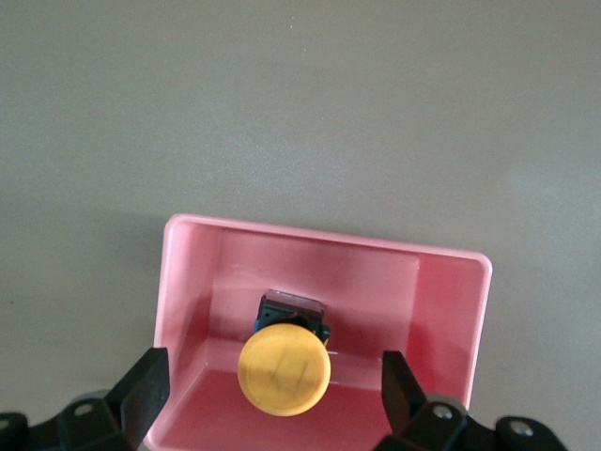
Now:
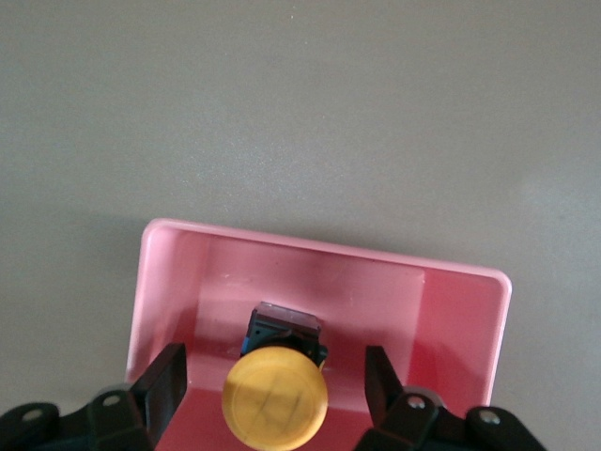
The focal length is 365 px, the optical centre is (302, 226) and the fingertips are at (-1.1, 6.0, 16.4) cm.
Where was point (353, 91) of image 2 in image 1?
[349, 93]
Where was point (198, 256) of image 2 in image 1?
[211, 249]
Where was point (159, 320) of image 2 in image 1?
[180, 307]
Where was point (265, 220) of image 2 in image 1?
[271, 214]
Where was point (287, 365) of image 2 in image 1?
[294, 339]
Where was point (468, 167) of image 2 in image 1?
[457, 161]
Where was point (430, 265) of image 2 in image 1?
[421, 250]
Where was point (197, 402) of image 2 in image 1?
[214, 381]
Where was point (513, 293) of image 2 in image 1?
[494, 274]
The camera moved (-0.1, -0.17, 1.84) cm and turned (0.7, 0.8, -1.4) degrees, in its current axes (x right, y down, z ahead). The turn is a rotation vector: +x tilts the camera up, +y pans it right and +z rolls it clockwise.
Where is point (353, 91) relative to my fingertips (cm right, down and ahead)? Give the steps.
Match in image 1: (349, 93)
Lens distortion: small
Corrected for the turn = (349, 93) rotated by (-0.7, -0.8, 1.4) degrees = (347, 99)
Parallax in y = 99 - 91 = 8 px, too small to triangulate
Estimated depth: about 20.5 cm
Right of the camera = (x - centre x) * depth / focal length = (353 - 302) * 20.5 / 365 = 2.9 cm
Down from the camera = (y - centre y) * depth / focal length = (91 - 226) * 20.5 / 365 = -7.6 cm
From the fingertips = (right, down, depth) - fingertips = (2.9, -7.6, 20.5) - (-1.1, 6.0, 16.4) = (4.0, -13.6, 4.1) cm
If I closed now, would that point be between the fingertips? no
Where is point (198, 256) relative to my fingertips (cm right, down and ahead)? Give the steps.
Match in image 1: (211, 249)
Lens distortion: small
Corrected for the turn = (211, 249) rotated by (-0.7, -0.8, 1.4) degrees = (205, 251)
Parallax in x = 205 - 198 = 7 px, too small to triangulate
Estimated depth: about 19.4 cm
Right of the camera = (x - centre x) * depth / focal length = (198 - 302) * 19.4 / 365 = -5.5 cm
Down from the camera = (y - centre y) * depth / focal length = (256 - 226) * 19.4 / 365 = 1.6 cm
From the fingertips = (right, down, depth) - fingertips = (-5.5, 1.6, 19.4) - (-1.1, 6.0, 16.4) = (-4.4, -4.4, 3.0) cm
If I closed now, would that point be between the fingertips? no
